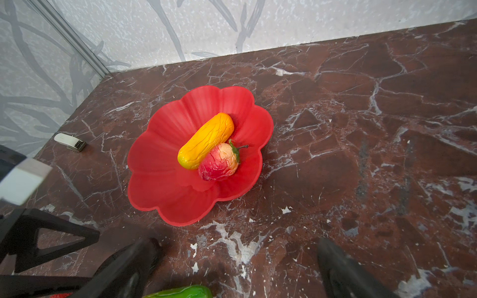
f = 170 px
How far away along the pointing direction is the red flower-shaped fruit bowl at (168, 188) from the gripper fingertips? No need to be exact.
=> Roughly 17 cm.
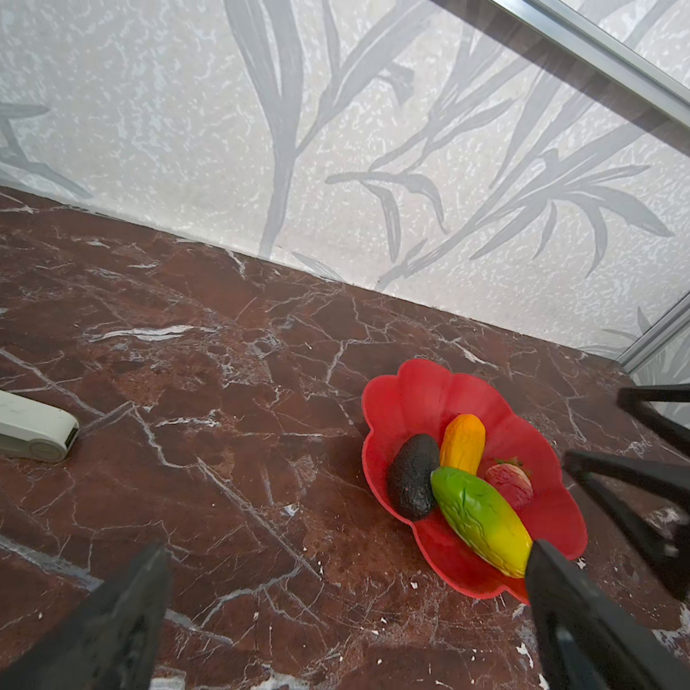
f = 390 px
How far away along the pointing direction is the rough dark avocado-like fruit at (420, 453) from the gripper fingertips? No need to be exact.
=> Roughly 23 cm.
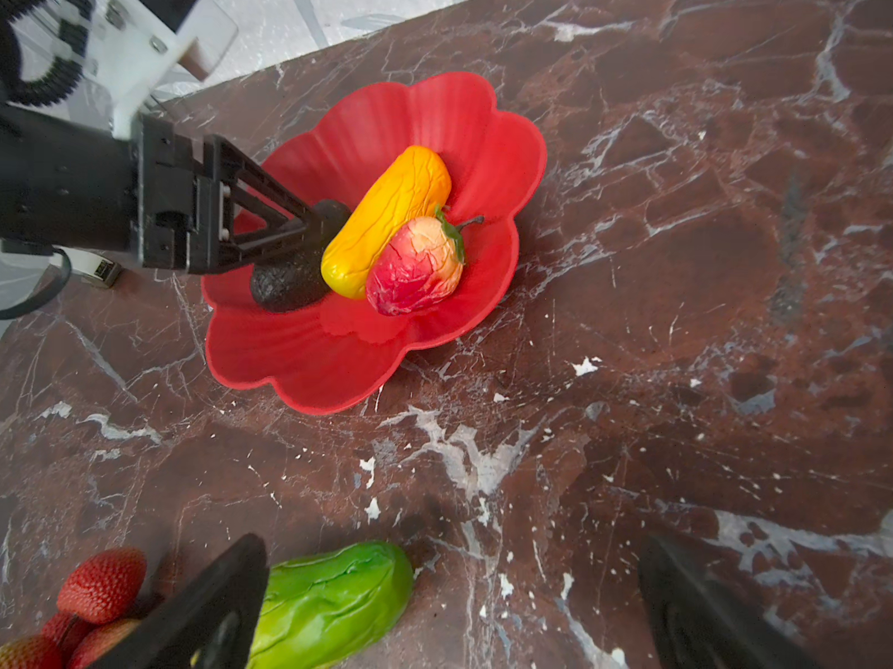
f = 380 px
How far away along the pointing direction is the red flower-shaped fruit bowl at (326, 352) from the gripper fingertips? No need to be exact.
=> Roughly 17 cm.
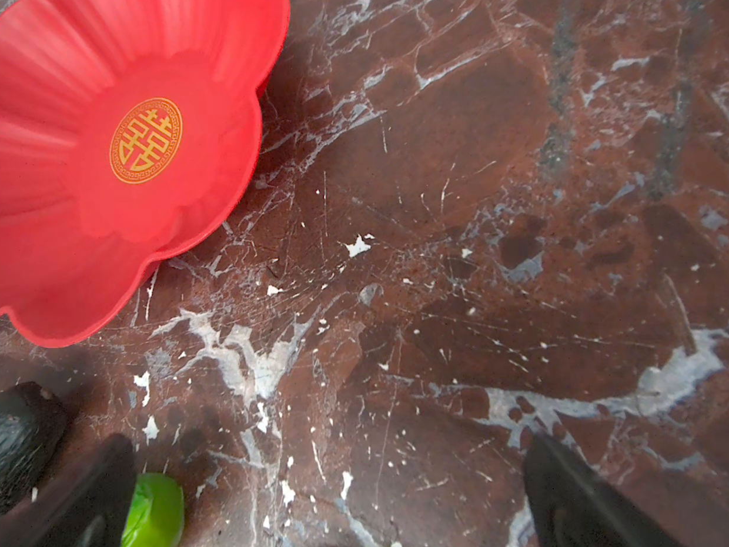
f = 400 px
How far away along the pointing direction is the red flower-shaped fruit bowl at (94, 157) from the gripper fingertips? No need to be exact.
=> Roughly 21 cm.
